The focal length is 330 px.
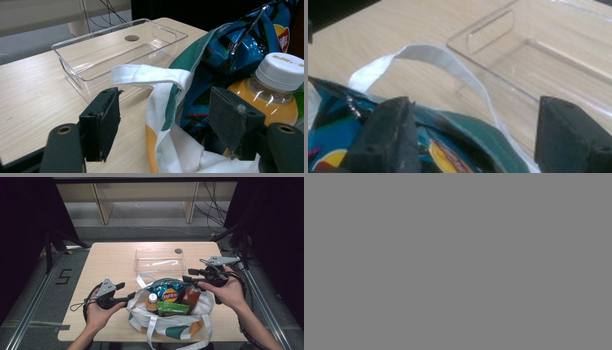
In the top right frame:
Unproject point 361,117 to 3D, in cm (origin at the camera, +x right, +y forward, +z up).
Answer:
(-5.4, 17.7, -1.7)

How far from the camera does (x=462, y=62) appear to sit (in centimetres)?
36.1

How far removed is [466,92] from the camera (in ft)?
1.414

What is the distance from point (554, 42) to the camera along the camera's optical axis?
48.4 cm

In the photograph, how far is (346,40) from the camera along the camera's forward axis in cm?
55.3

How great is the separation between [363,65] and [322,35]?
0.135m

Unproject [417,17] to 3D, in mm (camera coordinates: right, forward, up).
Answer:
(-76, 577, 121)

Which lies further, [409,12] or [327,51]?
[409,12]

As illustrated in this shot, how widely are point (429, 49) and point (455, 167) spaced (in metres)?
0.192

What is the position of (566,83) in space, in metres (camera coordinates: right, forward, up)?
(0.134, 0.423, 0.003)

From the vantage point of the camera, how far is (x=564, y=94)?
41.1 cm

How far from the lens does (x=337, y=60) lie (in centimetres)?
51.3

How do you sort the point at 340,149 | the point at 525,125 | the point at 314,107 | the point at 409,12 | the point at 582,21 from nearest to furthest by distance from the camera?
the point at 340,149 < the point at 314,107 < the point at 525,125 < the point at 582,21 < the point at 409,12

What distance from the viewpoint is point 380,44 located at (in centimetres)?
53.2

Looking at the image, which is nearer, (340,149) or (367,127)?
(367,127)

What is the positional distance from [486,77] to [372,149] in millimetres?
380

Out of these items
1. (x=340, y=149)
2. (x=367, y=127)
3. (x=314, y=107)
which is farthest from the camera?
(x=314, y=107)

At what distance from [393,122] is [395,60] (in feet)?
1.381

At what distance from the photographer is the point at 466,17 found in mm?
561

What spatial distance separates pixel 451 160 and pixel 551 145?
0.074 m

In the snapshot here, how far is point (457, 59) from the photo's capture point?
1.131 ft

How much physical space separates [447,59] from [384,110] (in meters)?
0.255

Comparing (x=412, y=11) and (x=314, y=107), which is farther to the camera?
(x=412, y=11)
